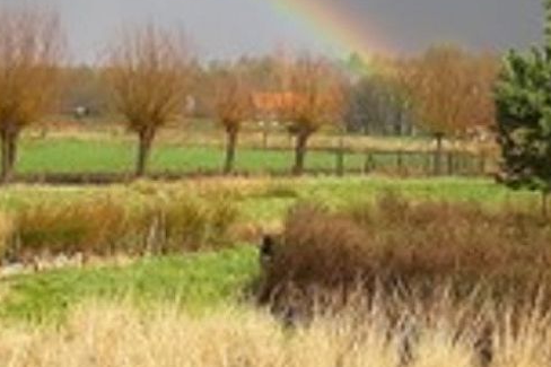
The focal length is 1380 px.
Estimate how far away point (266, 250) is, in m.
15.961
